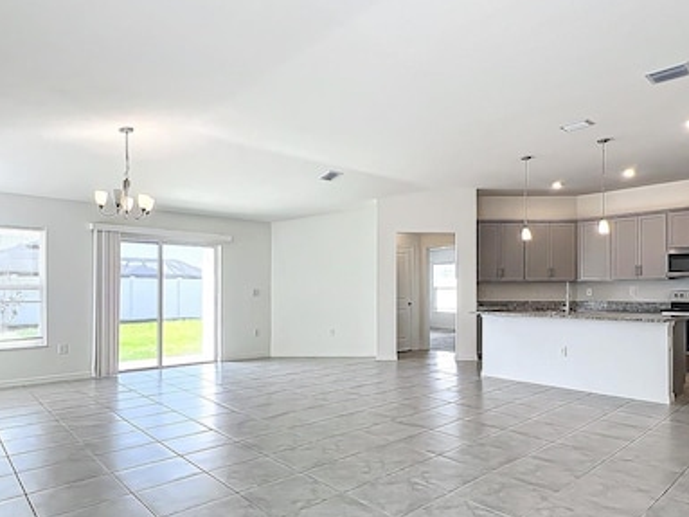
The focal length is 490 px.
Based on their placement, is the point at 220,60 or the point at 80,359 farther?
the point at 80,359

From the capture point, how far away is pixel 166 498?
2.89 m

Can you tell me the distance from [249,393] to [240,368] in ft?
7.23

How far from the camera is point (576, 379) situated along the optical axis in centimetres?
551

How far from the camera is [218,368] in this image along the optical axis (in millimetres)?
8100

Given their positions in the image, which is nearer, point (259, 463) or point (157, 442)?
point (259, 463)

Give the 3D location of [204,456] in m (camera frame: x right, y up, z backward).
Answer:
(-1.02, -1.47, -3.62)

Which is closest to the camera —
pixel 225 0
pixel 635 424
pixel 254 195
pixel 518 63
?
pixel 225 0

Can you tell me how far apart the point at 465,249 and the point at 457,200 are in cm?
78

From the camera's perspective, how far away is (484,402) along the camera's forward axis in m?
4.99

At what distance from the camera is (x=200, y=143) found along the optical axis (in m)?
5.00

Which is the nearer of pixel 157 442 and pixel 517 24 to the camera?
pixel 517 24

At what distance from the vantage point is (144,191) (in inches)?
278

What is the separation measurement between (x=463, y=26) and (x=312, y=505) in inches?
112

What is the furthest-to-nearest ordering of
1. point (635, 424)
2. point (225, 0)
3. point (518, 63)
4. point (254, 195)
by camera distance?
point (254, 195) > point (635, 424) > point (518, 63) > point (225, 0)

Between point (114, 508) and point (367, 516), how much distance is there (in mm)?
1437

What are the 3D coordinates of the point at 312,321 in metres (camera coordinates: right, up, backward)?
(-0.57, -1.23, -9.31)

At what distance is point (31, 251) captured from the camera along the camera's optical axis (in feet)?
24.2

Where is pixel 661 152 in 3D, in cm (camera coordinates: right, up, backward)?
(357, 117, -530)

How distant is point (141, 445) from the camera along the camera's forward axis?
13.0 feet

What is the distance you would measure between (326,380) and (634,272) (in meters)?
4.90

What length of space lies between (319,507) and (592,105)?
3.69 m

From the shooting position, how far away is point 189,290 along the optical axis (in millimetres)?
8994
